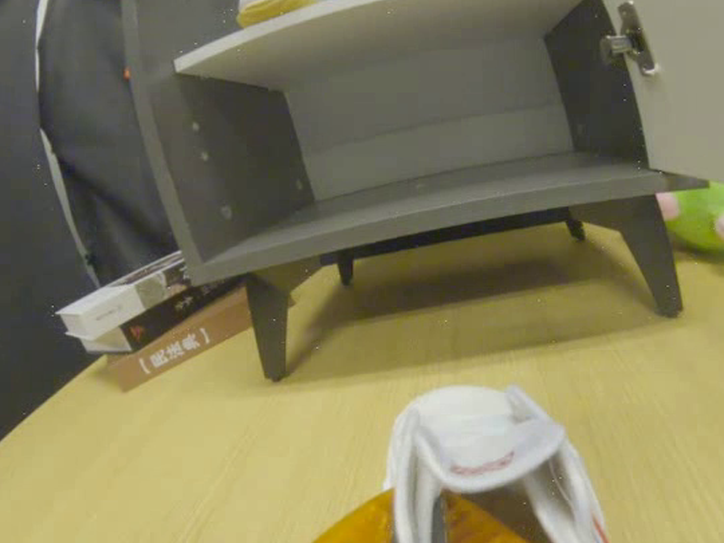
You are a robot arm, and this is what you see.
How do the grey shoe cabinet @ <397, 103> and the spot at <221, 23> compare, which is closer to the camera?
the spot at <221, 23>
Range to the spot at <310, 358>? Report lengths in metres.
0.403m
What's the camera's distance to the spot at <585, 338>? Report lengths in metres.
0.307m
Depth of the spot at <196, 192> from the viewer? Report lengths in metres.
0.317m
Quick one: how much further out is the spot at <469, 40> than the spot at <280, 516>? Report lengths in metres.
0.223m
